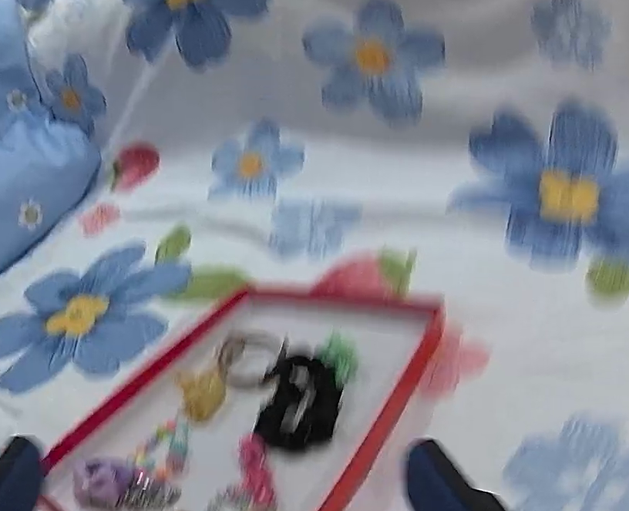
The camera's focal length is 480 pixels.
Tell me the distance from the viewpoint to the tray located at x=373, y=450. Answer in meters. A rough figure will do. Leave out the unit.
0.27

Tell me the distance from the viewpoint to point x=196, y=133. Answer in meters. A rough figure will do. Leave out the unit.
0.72

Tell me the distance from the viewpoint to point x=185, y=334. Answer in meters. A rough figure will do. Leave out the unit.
0.42

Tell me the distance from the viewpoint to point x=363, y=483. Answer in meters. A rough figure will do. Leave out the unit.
0.27

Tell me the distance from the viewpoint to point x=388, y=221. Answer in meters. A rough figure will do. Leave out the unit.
0.53

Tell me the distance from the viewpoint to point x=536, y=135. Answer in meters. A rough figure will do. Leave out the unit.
0.55

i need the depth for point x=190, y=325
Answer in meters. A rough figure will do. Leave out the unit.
0.46

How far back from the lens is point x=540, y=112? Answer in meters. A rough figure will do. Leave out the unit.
0.54

